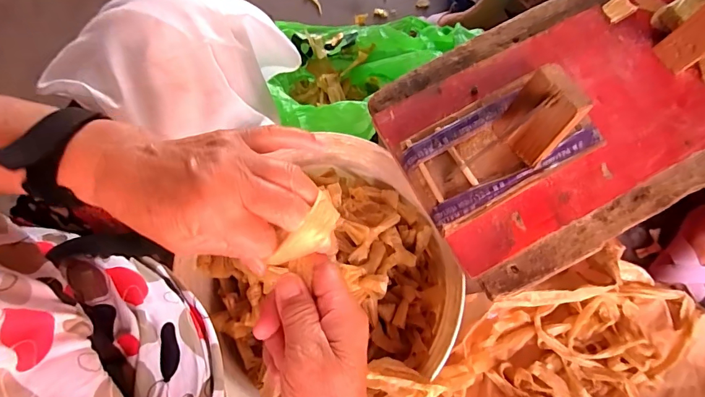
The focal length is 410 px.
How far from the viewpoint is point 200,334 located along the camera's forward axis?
357 mm

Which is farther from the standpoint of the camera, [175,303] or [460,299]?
[460,299]

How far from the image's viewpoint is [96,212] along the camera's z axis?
1.299 ft

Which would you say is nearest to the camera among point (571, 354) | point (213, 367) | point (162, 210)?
point (162, 210)

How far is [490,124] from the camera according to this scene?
35.0 centimetres

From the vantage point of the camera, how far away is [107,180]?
0.838ft

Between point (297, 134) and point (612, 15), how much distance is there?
338mm

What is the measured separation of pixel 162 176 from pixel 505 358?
2.142 feet

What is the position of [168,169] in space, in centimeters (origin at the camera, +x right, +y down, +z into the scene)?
(-11.2, -1.7, 25.0)

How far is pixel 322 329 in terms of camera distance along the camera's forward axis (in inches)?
10.03

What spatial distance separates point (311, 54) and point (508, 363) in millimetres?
676

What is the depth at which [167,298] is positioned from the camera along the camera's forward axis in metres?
0.35

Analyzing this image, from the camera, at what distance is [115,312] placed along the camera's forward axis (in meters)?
0.33

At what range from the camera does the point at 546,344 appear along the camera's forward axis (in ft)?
2.32

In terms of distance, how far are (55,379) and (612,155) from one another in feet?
1.48

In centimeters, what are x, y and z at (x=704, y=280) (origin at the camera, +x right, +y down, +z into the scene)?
(60.1, 14.0, 70.1)

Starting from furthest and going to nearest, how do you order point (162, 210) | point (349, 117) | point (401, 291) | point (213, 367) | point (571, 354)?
point (571, 354), point (349, 117), point (401, 291), point (213, 367), point (162, 210)

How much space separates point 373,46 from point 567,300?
0.54 meters

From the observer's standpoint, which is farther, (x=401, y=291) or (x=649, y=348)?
(x=649, y=348)

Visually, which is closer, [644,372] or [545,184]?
[545,184]

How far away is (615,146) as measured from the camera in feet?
1.21

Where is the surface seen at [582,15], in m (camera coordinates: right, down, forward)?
(0.224, -0.178, 0.401)

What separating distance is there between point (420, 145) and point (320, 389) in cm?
20.6
